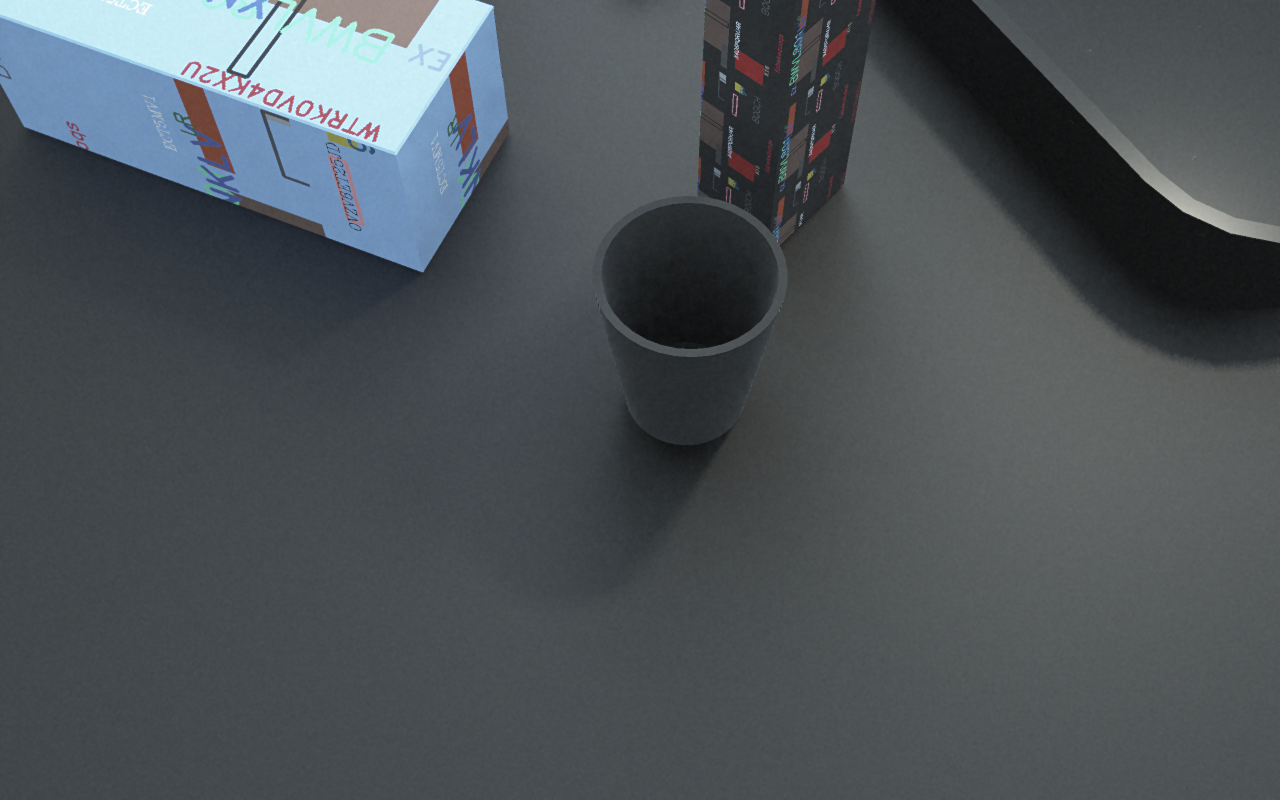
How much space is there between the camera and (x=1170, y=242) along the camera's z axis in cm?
57.0

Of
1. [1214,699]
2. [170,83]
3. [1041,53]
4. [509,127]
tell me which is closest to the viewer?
[1214,699]

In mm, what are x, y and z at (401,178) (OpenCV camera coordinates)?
(-86, -80, 544)

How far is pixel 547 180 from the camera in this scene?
619 millimetres

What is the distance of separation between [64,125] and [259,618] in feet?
0.773

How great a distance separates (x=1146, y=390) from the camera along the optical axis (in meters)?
0.567

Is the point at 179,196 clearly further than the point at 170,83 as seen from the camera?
Yes

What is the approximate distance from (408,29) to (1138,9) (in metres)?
0.322

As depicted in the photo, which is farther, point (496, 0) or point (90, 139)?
point (496, 0)

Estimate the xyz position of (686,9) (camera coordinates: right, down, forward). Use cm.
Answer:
(2.1, -17.3, 66.7)

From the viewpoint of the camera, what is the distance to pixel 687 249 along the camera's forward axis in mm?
534

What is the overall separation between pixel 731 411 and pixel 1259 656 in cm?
19.9

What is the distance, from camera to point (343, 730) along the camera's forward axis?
0.504m

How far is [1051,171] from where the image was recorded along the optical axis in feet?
2.011

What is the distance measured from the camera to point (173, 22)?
0.565 metres

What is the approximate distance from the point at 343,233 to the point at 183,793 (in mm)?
223

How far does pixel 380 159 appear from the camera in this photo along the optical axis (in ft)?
1.770
